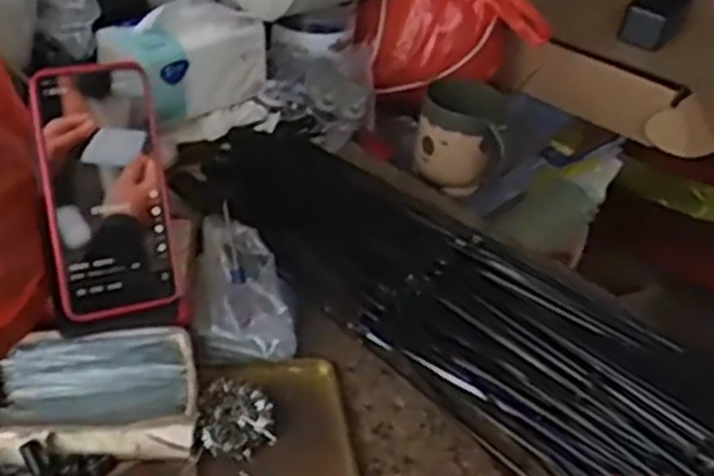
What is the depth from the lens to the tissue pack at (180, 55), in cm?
84.4
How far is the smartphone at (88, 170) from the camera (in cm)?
57.1
